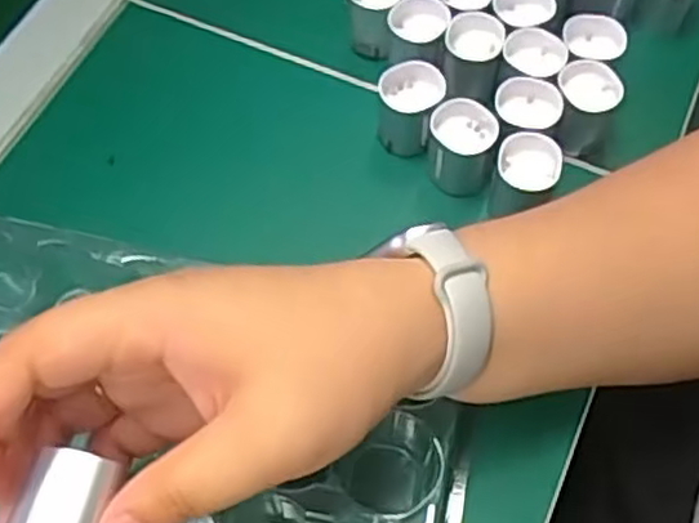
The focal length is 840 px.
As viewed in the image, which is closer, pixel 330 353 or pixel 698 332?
pixel 330 353

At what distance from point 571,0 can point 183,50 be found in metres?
0.24

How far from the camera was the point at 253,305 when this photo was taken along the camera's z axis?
0.25m

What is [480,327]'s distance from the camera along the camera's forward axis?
27.2 centimetres

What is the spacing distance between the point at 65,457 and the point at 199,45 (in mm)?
329

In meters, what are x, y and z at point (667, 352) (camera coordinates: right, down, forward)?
(0.125, 0.036, 0.321)

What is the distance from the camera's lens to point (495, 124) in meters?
0.38

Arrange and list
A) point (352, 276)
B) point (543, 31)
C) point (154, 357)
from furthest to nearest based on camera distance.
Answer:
point (543, 31) → point (352, 276) → point (154, 357)

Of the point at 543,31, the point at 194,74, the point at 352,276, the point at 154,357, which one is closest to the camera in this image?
the point at 154,357

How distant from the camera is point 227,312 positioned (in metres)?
0.24

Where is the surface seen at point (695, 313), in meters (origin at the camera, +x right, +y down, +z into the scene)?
(0.133, 0.020, 0.314)

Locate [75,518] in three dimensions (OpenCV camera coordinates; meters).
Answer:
(-0.077, 0.073, 0.241)

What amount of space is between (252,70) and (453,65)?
0.17m

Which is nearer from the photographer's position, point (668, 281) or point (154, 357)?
point (154, 357)

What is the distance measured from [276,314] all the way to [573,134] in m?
0.21

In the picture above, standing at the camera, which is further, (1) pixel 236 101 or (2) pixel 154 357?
(1) pixel 236 101

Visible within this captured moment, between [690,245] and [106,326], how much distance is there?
0.20 m

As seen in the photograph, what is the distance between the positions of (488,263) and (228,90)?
0.31 meters

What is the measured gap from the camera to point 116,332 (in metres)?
0.23

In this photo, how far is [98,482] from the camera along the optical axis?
247 mm

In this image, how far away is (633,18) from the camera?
0.44 m

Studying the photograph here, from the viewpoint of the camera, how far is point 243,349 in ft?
0.79

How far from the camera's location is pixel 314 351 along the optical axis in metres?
0.24
